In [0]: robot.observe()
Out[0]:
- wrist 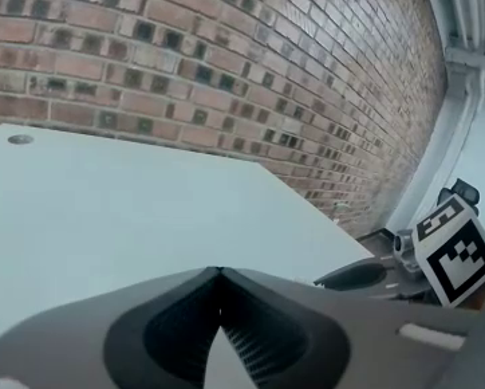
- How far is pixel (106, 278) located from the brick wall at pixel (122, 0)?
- ~55.8 cm.
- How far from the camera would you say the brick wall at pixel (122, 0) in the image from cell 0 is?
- ~28.8 cm.
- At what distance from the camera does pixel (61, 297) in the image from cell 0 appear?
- ~13.3 cm.
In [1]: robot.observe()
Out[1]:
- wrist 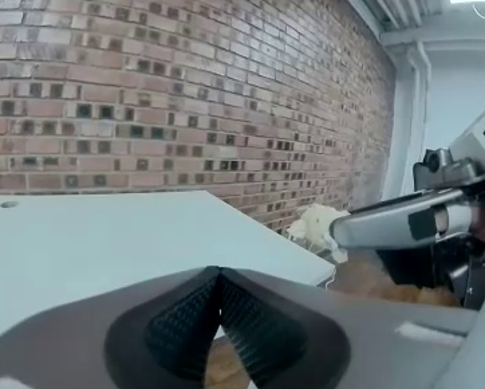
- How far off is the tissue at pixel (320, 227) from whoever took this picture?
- ~17.1 cm.
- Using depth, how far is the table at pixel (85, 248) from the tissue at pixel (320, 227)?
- ~41.9 cm.
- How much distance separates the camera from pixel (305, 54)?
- ~106.2 cm.
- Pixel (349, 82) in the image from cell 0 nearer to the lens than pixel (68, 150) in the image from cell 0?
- No.
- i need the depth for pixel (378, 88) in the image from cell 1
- ~192.2 cm.
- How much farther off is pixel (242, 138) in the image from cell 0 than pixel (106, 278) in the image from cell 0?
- ~50.5 cm.
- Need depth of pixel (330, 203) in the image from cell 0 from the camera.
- ~129.1 cm.
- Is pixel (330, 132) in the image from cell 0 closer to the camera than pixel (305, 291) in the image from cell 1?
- No.
